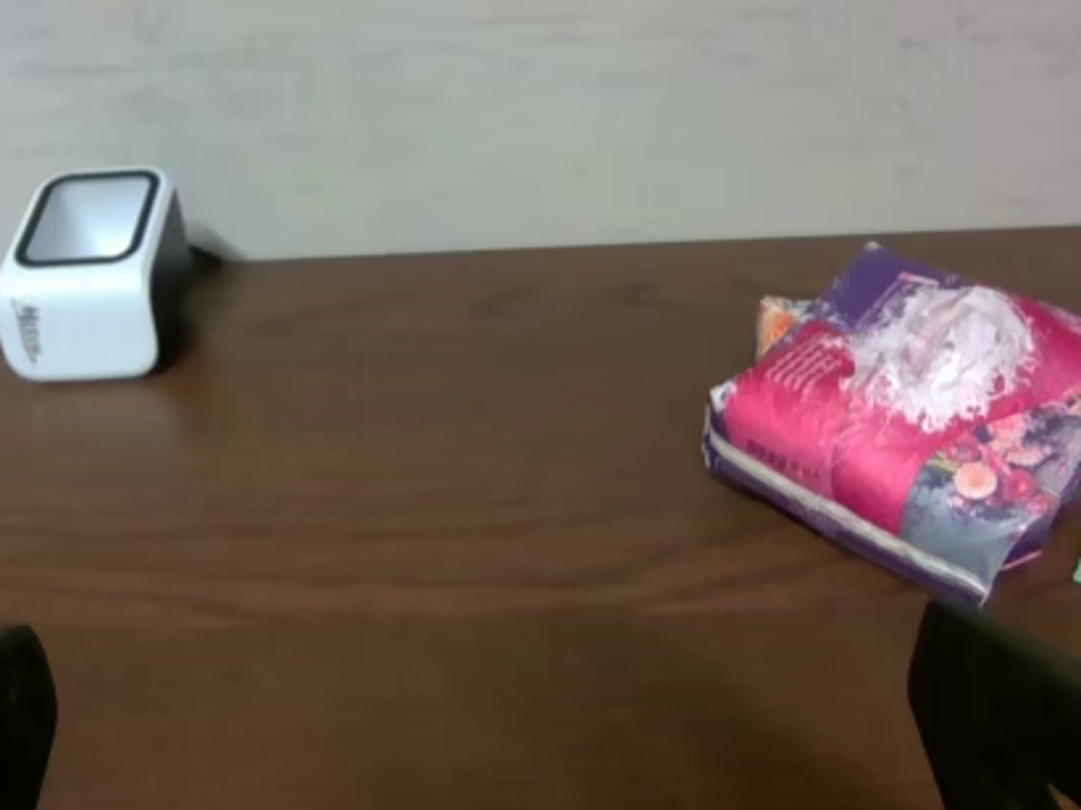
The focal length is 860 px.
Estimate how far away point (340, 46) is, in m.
0.536
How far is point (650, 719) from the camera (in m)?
0.279
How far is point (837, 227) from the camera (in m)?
0.600
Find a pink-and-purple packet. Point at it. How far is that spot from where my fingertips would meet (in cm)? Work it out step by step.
Where the fingertips would meet: at (460, 693), depth ≈ 9.5 cm
Pink-and-purple packet: at (911, 424), depth ≈ 31.0 cm
Ahead = object depth - fingertip depth = 31.0 - 9.5 = 21.5 cm
Right of the fingertips ≈ 16.4 cm
Down from the fingertips ≈ -1.9 cm
Total distance = √(ahead² + right² + down²) = √(21.5² + 16.4² + (-1.9)²) = 27.1 cm
